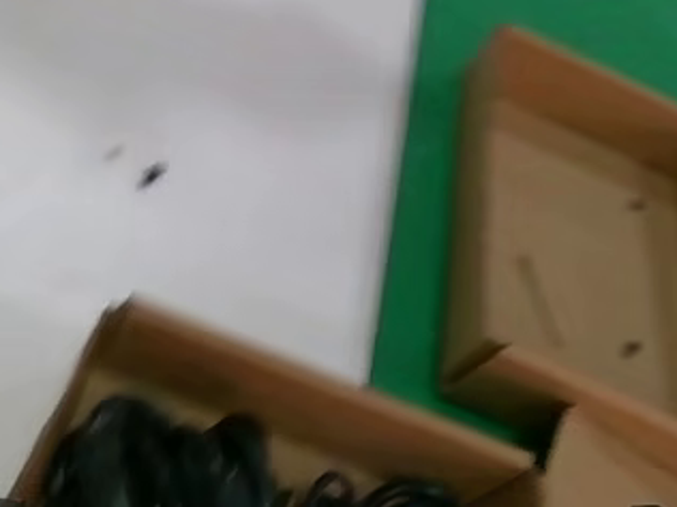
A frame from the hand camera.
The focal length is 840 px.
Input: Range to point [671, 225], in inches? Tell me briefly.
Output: The depth of point [671, 225] is 22.6 inches.
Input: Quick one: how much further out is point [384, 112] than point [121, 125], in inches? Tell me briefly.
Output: The camera's distance to point [384, 112] is greater than its distance to point [121, 125] by 3.7 inches.
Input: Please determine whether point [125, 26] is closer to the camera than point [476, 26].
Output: yes
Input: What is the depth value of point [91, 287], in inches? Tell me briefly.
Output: Point [91, 287] lies at roughly 14.4 inches from the camera.
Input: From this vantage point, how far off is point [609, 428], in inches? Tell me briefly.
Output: The estimated depth of point [609, 428] from the camera is 16.0 inches.
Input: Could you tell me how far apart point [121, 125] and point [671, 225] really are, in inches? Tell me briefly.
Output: The distance from point [121, 125] to point [671, 225] is 14.6 inches.
